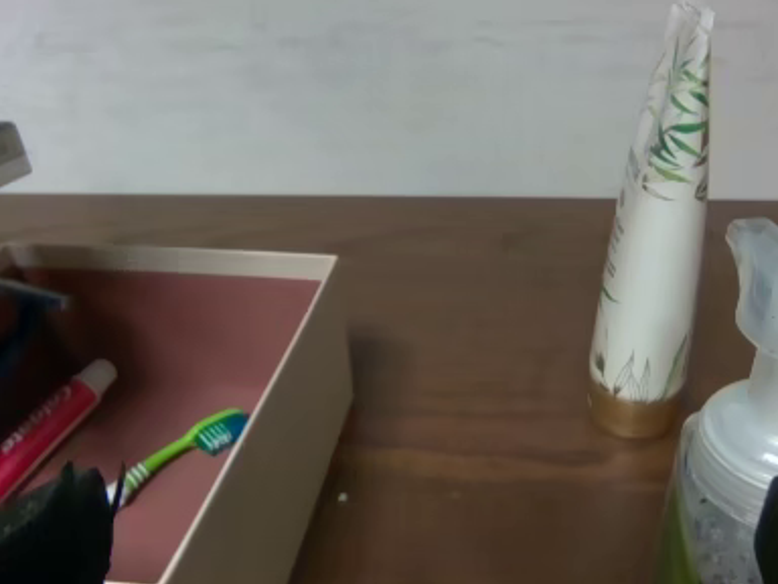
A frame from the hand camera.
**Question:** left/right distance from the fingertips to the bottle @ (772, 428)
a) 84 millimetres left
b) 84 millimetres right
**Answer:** b

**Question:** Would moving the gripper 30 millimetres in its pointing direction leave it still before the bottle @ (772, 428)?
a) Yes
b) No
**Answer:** a

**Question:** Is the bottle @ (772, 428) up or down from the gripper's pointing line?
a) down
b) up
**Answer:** a

